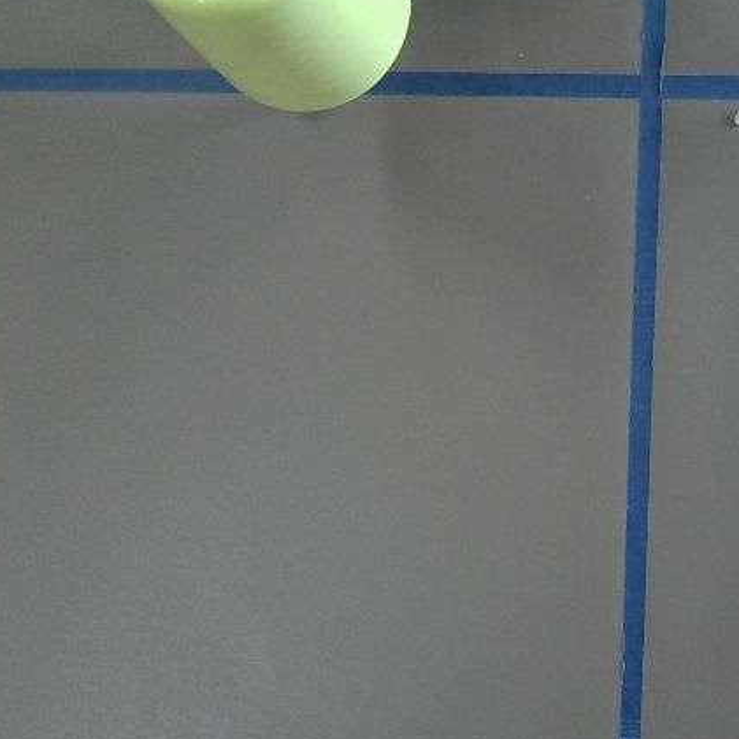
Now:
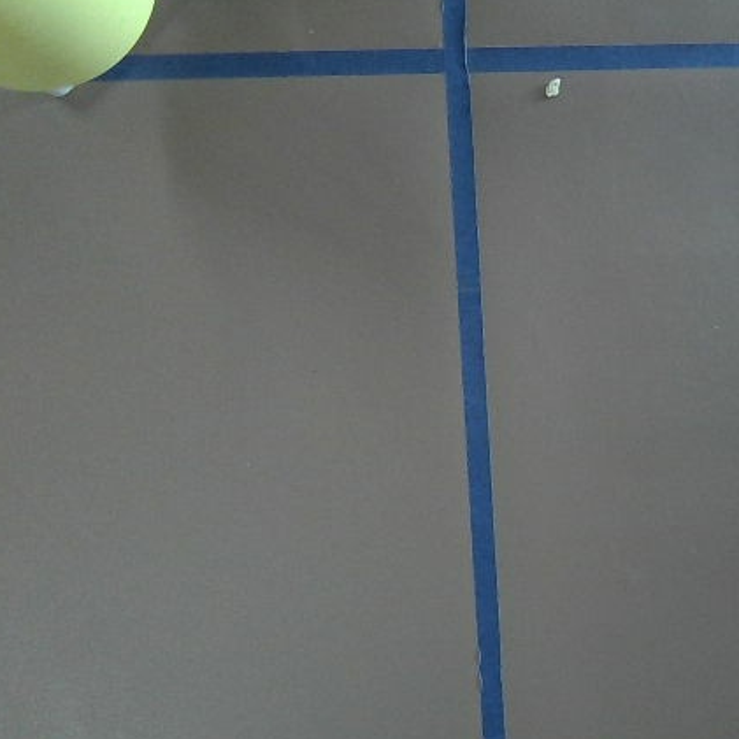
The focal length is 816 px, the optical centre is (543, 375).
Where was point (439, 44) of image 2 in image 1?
[637, 71]
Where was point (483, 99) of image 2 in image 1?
[674, 124]
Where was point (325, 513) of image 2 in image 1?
[495, 498]
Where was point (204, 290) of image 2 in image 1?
[405, 287]
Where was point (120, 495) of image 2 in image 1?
[317, 465]
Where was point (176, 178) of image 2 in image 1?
[389, 184]
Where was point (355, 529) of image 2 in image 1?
[520, 515]
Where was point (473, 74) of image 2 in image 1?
[666, 100]
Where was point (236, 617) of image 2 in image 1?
[408, 583]
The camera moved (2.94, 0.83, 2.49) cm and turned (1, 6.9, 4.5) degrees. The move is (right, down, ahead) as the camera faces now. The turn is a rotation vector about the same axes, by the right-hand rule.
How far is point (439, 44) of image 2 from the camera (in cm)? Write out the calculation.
Same point in image 1: (637, 71)
Lens distortion: small
With the camera's turn undone = (637, 71) rotated by (-1, -6.9, -4.5) degrees = (515, 86)
Shift in x = 515 - 439 = 76 px
Pixels from centre = 515 - 543 = -28 px
Depth = (focal length * move right - pixels from centre * move ahead) / shift = (816 * 2.94 - (-28) * 2.49) / 76 = (2399.04 - (-69.72)) / 76 = 2468.76 / 76 = 32.5 cm
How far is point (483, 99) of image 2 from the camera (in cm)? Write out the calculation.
Same point in image 1: (674, 124)
Lens distortion: small
With the camera's turn undone = (674, 124) rotated by (-1, -6.9, -4.5) degrees = (555, 137)
Shift in x = 555 - 483 = 72 px
Pixels from centre = 555 - 543 = 12 px
Depth = (focal length * move right - pixels from centre * move ahead) / shift = (816 * 2.94 - 12 * 2.49) / 72 = (2399.04 - 29.88) / 72 = 2369.16 / 72 = 32.9 cm
